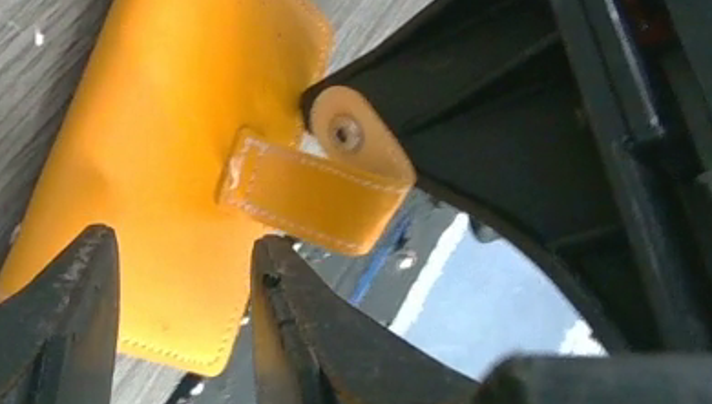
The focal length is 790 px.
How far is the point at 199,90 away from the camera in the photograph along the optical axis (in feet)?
0.59

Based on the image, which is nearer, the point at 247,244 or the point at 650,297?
the point at 650,297

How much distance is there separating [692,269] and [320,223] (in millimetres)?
78

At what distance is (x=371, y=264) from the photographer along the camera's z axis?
13.98 inches

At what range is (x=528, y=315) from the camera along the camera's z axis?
2.099 ft

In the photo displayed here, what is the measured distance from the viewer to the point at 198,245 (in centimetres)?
19.2

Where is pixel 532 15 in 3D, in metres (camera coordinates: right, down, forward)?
(0.037, -0.041, 0.180)

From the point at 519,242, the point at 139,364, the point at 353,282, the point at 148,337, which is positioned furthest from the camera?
the point at 353,282

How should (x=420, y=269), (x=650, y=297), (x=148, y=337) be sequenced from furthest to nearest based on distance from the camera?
(x=420, y=269)
(x=148, y=337)
(x=650, y=297)

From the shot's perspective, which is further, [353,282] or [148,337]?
[353,282]

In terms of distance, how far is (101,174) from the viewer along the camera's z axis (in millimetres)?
168

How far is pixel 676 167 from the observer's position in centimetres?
16.3

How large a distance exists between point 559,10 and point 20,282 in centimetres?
12.4

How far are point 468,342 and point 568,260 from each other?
0.36 meters

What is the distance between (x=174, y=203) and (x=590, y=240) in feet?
0.29

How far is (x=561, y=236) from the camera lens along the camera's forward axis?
167 mm

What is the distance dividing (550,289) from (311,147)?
502 mm

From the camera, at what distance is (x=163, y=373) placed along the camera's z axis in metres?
0.24

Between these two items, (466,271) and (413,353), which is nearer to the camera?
(413,353)

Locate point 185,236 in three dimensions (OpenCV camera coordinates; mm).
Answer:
(-42, 8, 189)

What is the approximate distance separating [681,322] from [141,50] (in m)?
0.12

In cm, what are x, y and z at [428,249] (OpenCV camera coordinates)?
(3.3, 2.3, 40.5)

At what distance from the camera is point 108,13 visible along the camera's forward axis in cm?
17.8
